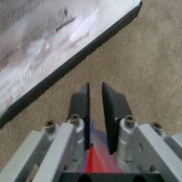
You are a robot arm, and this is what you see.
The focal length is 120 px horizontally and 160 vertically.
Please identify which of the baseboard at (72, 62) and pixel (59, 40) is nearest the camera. Pixel (59, 40).
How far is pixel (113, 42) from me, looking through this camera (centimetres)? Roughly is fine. Approx. 52 centimeters.
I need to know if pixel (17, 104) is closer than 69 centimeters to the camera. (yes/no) Yes.
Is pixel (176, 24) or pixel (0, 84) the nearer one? Pixel (0, 84).
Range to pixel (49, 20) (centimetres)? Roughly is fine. Approx. 19 centimeters.
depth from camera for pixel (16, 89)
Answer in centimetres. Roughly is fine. Approx. 20 centimeters.
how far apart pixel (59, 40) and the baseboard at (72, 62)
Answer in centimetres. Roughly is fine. Approx. 20 centimeters.
